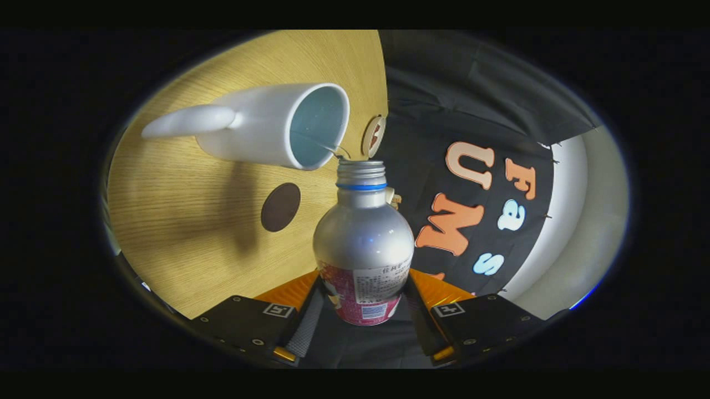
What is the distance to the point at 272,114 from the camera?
0.077 meters

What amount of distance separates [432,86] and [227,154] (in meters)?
1.113

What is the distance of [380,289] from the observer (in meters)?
0.102

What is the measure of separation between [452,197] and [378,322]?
89.5 cm

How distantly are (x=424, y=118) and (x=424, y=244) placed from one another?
0.835 metres

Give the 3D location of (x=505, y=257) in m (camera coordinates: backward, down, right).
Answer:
(-0.747, 0.384, 0.871)

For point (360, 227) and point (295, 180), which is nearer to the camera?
point (360, 227)

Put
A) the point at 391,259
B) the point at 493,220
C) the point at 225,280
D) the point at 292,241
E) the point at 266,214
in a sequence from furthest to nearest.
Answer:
the point at 493,220
the point at 292,241
the point at 266,214
the point at 225,280
the point at 391,259

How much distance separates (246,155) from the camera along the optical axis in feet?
0.340

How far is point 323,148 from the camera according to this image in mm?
143

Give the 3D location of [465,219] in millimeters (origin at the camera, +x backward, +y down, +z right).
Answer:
(-839, 103, 563)

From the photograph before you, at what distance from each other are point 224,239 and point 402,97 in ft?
3.755

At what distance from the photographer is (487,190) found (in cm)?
81.9

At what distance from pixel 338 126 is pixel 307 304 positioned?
0.150m

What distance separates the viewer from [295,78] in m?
0.189

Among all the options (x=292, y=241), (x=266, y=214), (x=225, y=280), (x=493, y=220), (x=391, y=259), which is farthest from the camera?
(x=493, y=220)

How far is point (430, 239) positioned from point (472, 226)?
0.260 metres

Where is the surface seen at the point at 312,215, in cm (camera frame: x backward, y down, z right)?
(-44.4, 3.8, -12.2)

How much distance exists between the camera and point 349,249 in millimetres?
93

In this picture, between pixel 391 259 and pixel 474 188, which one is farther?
pixel 474 188

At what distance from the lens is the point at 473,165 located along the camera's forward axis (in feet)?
2.754

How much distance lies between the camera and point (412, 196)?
908 millimetres

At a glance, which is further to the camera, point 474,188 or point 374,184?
point 474,188
